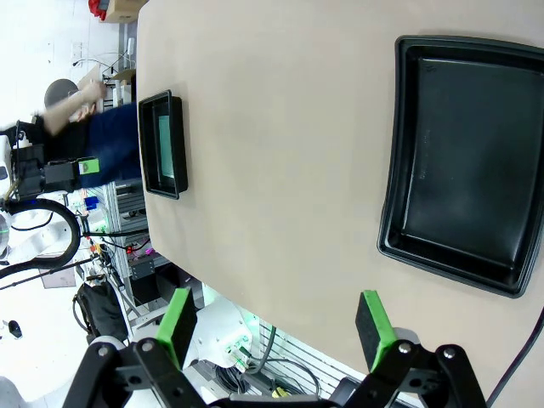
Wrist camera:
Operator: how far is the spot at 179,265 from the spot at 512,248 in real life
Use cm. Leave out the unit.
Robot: 60.0
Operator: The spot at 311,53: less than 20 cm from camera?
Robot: Nope.
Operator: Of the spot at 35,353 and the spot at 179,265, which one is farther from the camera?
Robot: spot at 35,353
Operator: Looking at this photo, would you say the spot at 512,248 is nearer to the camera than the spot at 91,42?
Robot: Yep.
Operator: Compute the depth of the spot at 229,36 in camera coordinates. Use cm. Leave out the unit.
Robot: 37.2
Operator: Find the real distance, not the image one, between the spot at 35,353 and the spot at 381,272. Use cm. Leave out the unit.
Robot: 336.9
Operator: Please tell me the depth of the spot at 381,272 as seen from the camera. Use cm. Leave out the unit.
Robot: 30.0
